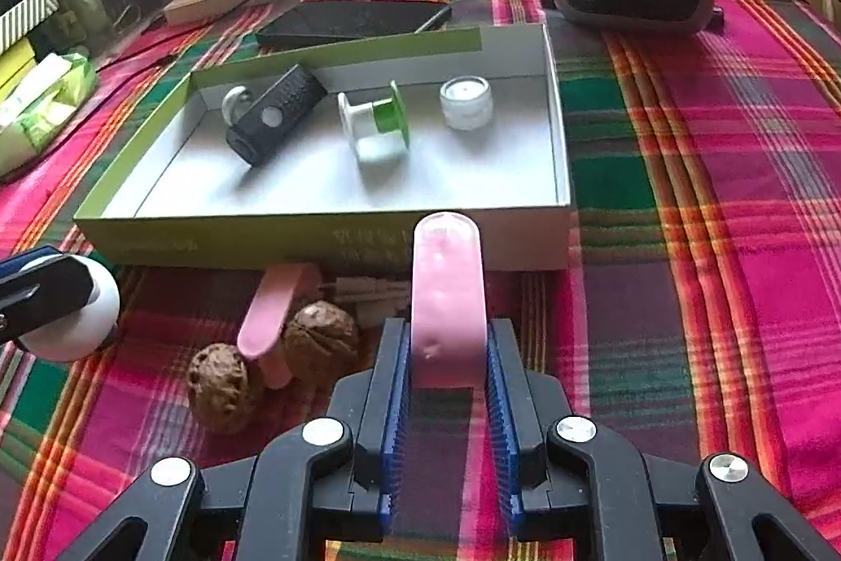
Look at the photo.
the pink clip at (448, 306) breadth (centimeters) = 1.8
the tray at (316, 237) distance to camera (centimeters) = 19.0
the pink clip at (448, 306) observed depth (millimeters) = 117
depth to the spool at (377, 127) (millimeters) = 247
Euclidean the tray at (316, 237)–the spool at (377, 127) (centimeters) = 7.9
